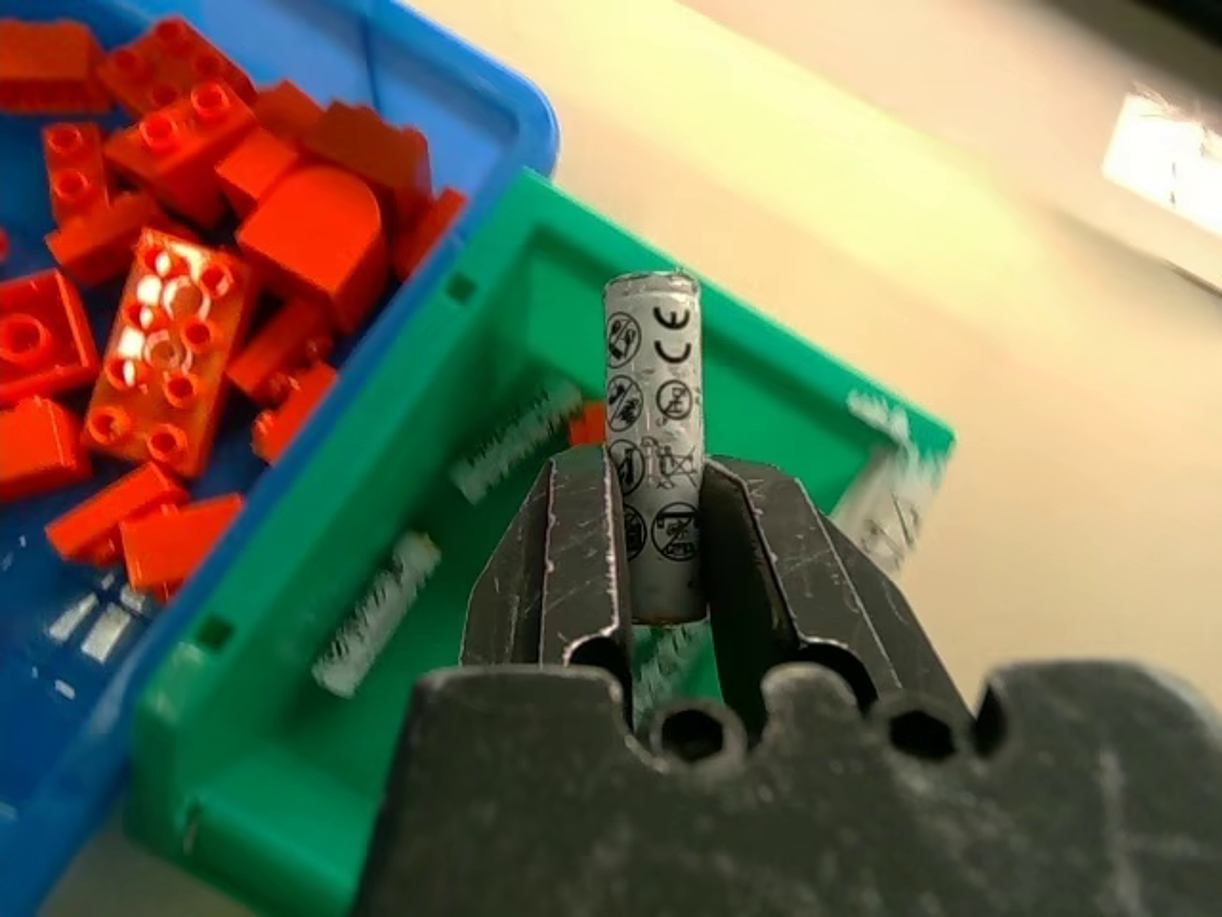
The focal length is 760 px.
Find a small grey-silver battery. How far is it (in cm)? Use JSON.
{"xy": [655, 371], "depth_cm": 10.4}
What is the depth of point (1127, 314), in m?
0.277
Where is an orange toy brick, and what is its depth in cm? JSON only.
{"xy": [188, 295], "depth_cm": 20.2}
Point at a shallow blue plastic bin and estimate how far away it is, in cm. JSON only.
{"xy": [371, 52], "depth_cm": 21.5}
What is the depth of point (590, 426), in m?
0.213
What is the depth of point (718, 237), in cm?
25.9
